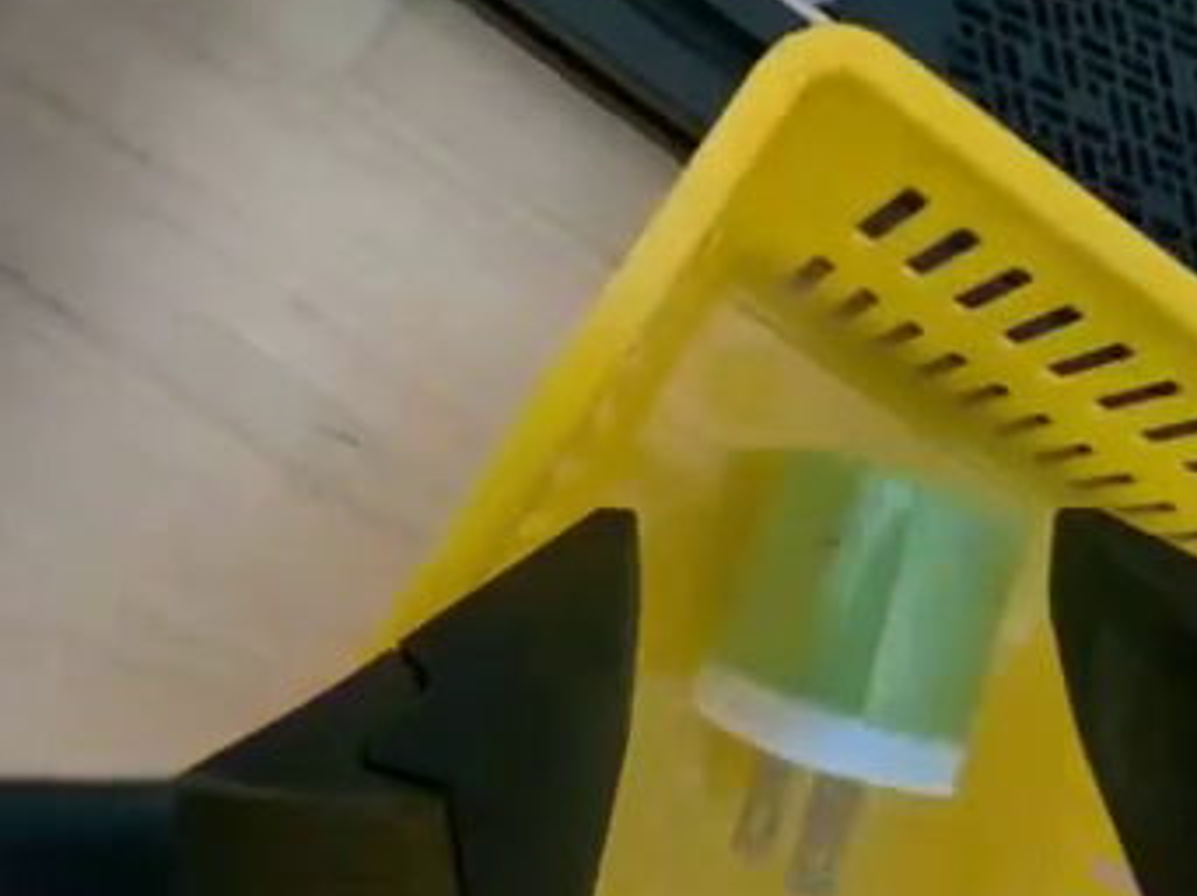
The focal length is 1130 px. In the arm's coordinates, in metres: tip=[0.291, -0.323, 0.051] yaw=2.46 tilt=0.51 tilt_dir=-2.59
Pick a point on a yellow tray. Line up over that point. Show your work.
Yellow tray: pixel (887, 302)
Spot straight below the gripper: (789, 540)
Offset right in the image ≈ 0.013 m
Offset up in the image ≈ 0.029 m
Image right, in the arm's axes = (cos(yaw), sin(yaw)) = (cos(2.46), sin(2.46)) = (-0.777, 0.630)
Image up, in the arm's axes = (-sin(yaw), cos(yaw)) = (-0.630, -0.777)
Move = offset right × image right + offset up × image up = 0.013 × (-0.777, 0.630) + 0.029 × (-0.630, -0.777) = (-0.028, -0.014) m
Goal = tip + move = (0.291, -0.323) + (-0.028, -0.014) = (0.263, -0.337) m
Length of the move = √((-0.028)² + (-0.014)²) = 0.031 m
Lined up to begin with (within 0.02 m)? 0.031 ≥ 0.02, so no
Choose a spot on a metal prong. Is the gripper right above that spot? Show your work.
Metal prong: pixel (824, 831)
Spot straight below the gripper: (789, 540)
Offset right in the image ≈ 0.009 m
Offset up in the image ≈ -0.039 m
Image right, in the arm's axes = (cos(yaw), sin(yaw)) = (cos(2.46), sin(2.46)) = (-0.777, 0.630)
Image up, in the arm's axes = (-sin(yaw), cos(yaw)) = (-0.630, -0.777)
Move = offset right × image right + offset up × image up = 0.009 × (-0.777, 0.630) + (-0.039) × (-0.630, -0.777) = (0.018, 0.036) m
Goal = tip + move = (0.291, -0.323) + (0.018, 0.036) = (0.309, -0.287) m
Length of the move = √(0.018² + 0.036²) = 0.040 m
Lined up (within 0.02 m)? 0.040 ≥ 0.02, so no
